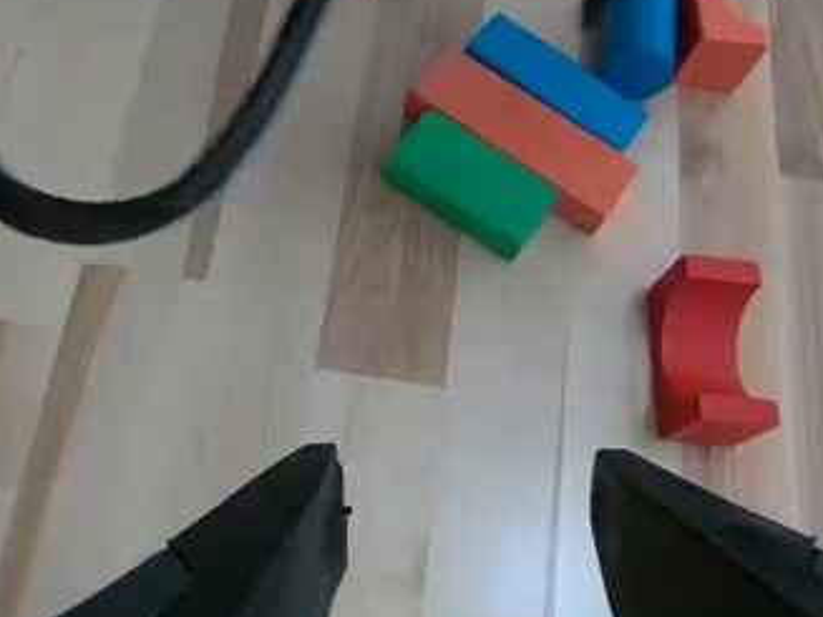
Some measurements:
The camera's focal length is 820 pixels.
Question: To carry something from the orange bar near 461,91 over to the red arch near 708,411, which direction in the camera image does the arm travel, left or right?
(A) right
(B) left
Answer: A

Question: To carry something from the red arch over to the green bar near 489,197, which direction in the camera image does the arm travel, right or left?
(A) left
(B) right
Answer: A

